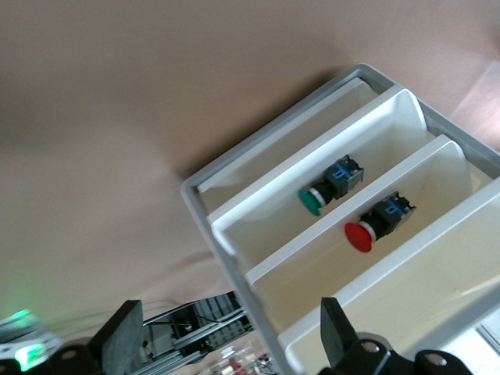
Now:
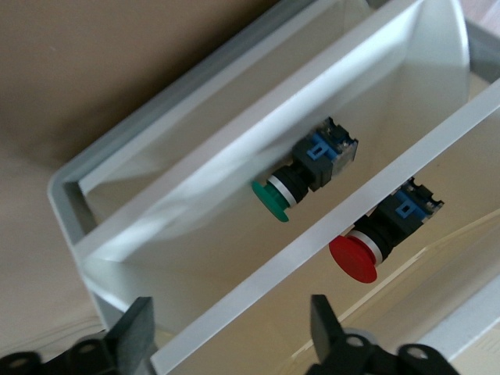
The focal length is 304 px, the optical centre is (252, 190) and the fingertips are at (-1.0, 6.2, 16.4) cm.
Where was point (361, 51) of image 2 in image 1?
[366, 118]
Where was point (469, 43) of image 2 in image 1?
[425, 116]
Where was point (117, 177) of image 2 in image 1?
[219, 185]
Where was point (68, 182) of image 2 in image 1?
[192, 186]
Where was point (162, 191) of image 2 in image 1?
[250, 193]
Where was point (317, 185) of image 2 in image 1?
[338, 195]
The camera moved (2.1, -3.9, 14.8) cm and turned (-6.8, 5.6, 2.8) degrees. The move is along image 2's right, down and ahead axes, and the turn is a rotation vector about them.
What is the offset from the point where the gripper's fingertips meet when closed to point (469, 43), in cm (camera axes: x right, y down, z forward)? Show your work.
In image 1: (425, 116)
Lens distortion: small
With the camera's turn undone = (425, 116) rotated by (6.8, -5.6, -2.8) degrees = (389, 73)
Shift in x = 389 - 469 = -80 px
Pixels from centre = 389 - 252 = 137 px
Depth = (focal length * move right - pixels from centre * move ahead) / shift = (304 * 2.1 - 137 * 14.8) / (-80) = (638.4 - 2027.6) / (-80) = -1389.2 / (-80) = 17.4 cm
Right of the camera = (x - centre x) * depth / focal length = (469 - 252) * 17.4 / 304 = 12.4 cm
Down from the camera = (y - centre y) * depth / focal length = (43 - 190) * 17.4 / 304 = -8.4 cm
Offset = (right, down, depth) - fingertips = (12.4, -8.4, 17.4) - (-1.0, 6.2, 16.4) = (13.4, -14.6, 1.0) cm
Would the fingertips close on that exact spot? no
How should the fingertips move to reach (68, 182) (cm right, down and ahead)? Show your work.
In image 1: (192, 186)
Lens distortion: small
With the camera's turn undone = (192, 186) rotated by (6.8, -5.6, -2.8) degrees = (159, 153)
Shift in x = 159 - 68 = 91 px
Pixels from centre = 159 - 252 = -93 px
Depth = (focal length * move right - pixels from centre * move ahead) / shift = (304 * 2.1 - (-93) * 14.8) / 91 = (638.4 - (-1376.4)) / 91 = 2014.8 / 91 = 22.1 cm
Right of the camera ~ -13.5 cm
Down from the camera ~ -0.6 cm
Offset = (right, down, depth) - fingertips = (-13.5, -0.6, 22.1) - (-1.0, 6.2, 16.4) = (-12.5, -6.8, 5.7) cm
Would the fingertips close on that exact spot? no
